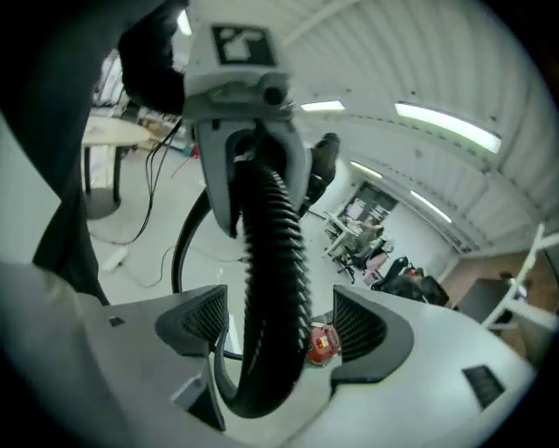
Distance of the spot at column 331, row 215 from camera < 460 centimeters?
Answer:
yes
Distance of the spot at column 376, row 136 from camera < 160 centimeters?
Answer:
no
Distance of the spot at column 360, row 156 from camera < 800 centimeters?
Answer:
yes
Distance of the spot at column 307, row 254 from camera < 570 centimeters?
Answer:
yes
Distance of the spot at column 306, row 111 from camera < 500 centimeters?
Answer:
yes
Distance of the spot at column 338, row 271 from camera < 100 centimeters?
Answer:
no
